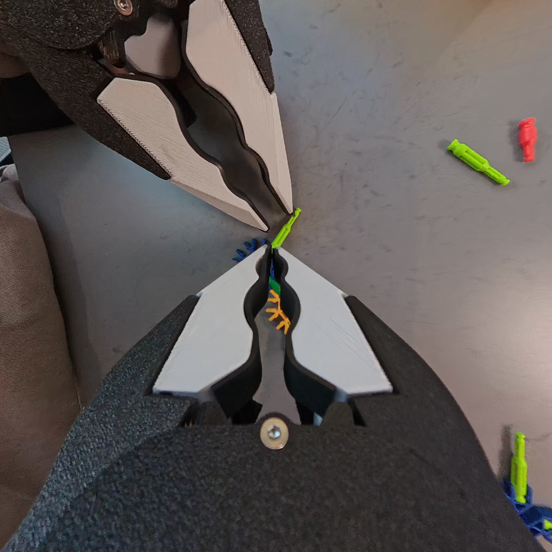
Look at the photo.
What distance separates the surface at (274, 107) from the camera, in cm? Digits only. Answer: 12.2
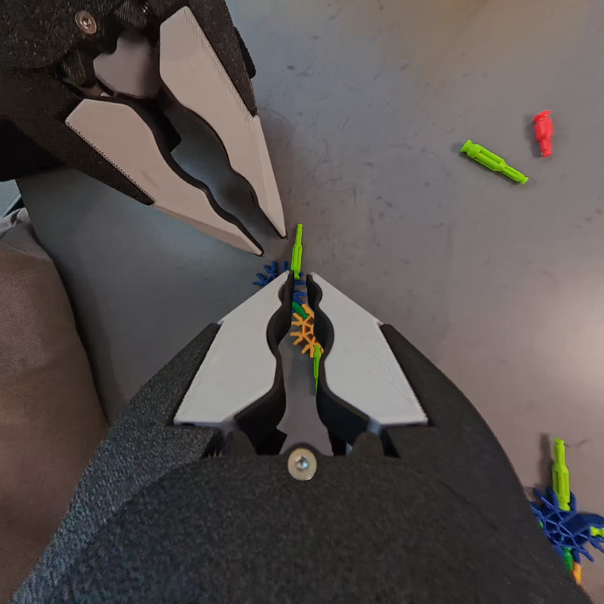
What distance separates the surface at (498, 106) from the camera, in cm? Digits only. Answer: 13.8
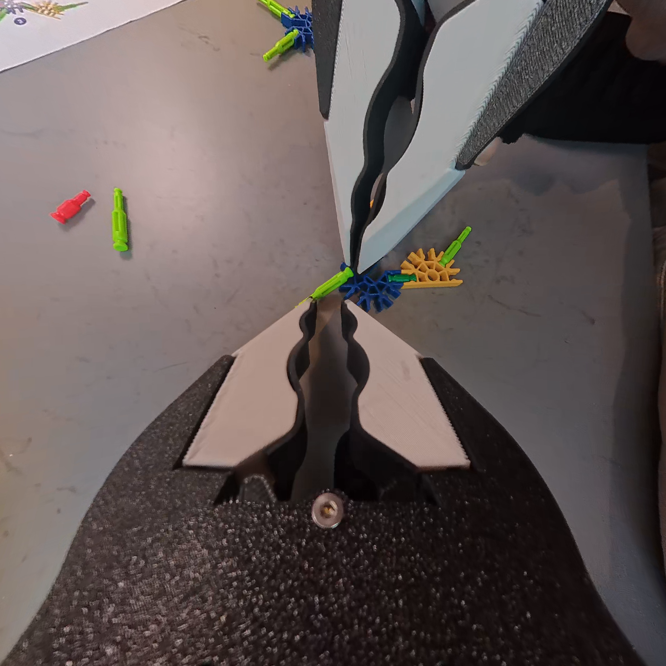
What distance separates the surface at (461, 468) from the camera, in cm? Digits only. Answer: 6.4
